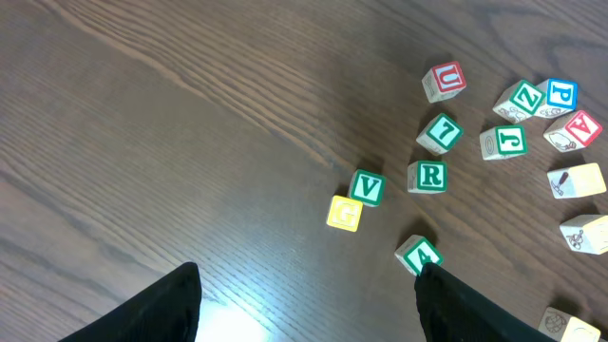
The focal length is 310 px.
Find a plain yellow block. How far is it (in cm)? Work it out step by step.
Location: (345, 208)
Opposite edges: (341, 228), (348, 198)
Span in pixels = √((348 - 341)² + (228 - 198)²) = 31 px
Physical span ≈ 3.0 cm
Depth = focal length × physical span / span in pixels = 310 × 3.0 / 31 = 30.0 cm
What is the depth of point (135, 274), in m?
0.328
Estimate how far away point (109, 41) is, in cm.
36.6
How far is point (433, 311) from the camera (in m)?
0.082
